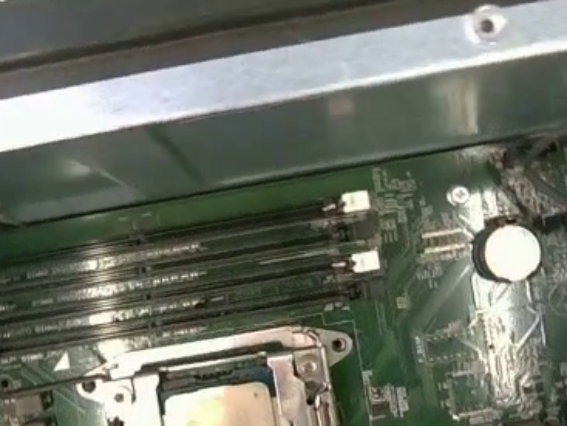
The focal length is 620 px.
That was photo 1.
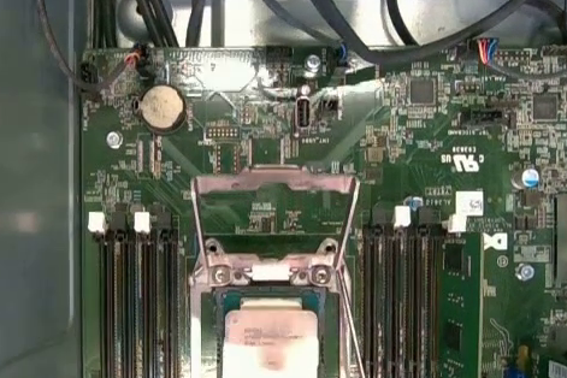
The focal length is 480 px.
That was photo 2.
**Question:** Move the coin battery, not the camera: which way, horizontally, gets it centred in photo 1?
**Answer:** left

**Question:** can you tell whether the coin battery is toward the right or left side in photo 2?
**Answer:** left

